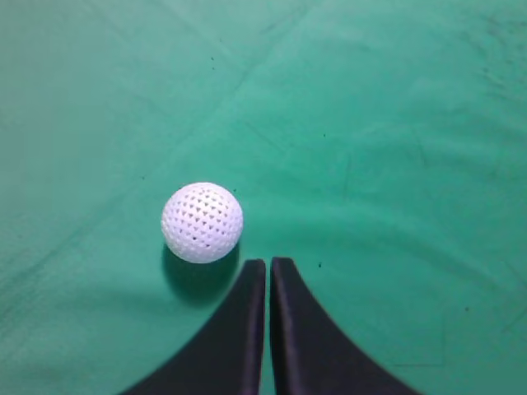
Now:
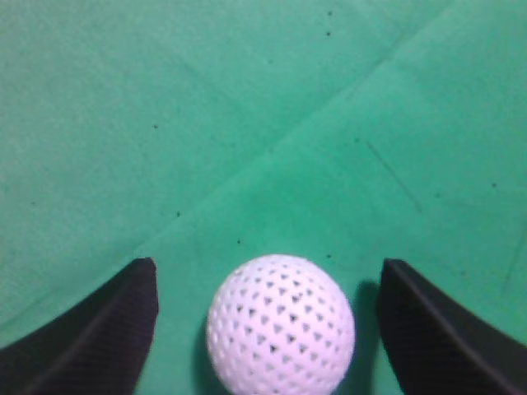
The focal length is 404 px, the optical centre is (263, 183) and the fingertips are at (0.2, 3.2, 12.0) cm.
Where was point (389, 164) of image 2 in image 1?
[260, 132]
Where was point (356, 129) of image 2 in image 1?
[237, 115]
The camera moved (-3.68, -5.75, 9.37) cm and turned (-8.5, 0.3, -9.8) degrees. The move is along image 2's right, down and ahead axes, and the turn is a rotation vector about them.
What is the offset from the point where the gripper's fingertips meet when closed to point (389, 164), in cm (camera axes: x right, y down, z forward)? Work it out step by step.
Same point in image 1: (260, 132)
Lens distortion: small
With the camera's turn undone = (260, 132) rotated by (8.5, -0.3, 9.8) degrees = (272, 70)
Parallax in x = 272 − 389 = -117 px
Pixels from centre = 272 − 263 = 9 px
Depth = (focal length × move right − pixels from centre × move ahead) / parallax = (404 × (-3.68) − 9 × 9.37) / (-117) = (-1486.72 − 84.33) / (-117) = -1571.05 / (-117) = 13.4 cm
Right of the camera = (x − centre x) × depth / focal length = (389 − 263) × 13.4 / 404 = 4.2 cm
Down from the camera = (y − centre y) × depth / focal length = (164 − 183) × 13.4 / 404 = -0.6 cm
Offset = (right, down, depth) − fingertips = (4.2, -0.6, 13.4) − (0.2, 3.2, 12.0) = (4.0, -3.8, 1.4) cm
Would closing now pinch that exact spot? no
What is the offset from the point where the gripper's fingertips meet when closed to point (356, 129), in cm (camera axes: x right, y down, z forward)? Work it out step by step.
Same point in image 1: (237, 115)
Lens distortion: small
With the camera's turn undone = (237, 115) rotated by (8.5, -0.3, 9.8) degrees = (252, 48)
Parallax in x = 252 − 356 = -104 px
Pixels from centre = 252 − 263 = -11 px
Depth = (focal length × move right − pixels from centre × move ahead) / parallax = (404 × (-3.68) − (-11) × 9.37) / (-104) = (-1486.72 − (-103.07)) / (-104) = -1383.65 / (-104) = 13.3 cm
Right of the camera = (x − centre x) × depth / focal length = (356 − 263) × 13.3 / 404 = 3.1 cm
Down from the camera = (y − centre y) × depth / focal length = (129 − 183) × 13.3 / 404 = -1.8 cm
Offset = (right, down, depth) − fingertips = (3.1, -1.8, 13.3) − (0.2, 3.2, 12.0) = (2.9, -5.0, 1.3) cm
Would closing now pinch that exact spot? no
